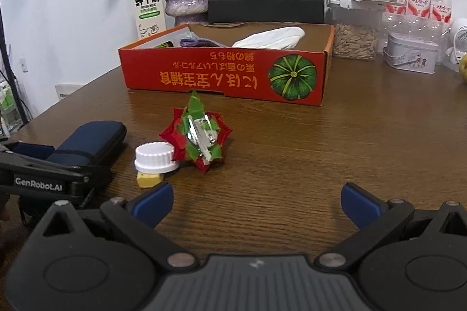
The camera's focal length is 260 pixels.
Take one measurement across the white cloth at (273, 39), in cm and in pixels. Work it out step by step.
Real span ≈ 10.4 cm
Endpoints: (233, 44), (303, 36)
Apparent span = √((303 − 233)² + (44 − 36)²) = 70 px
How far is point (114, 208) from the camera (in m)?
0.08
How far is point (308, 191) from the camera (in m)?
0.20
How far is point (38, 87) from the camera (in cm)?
105.1
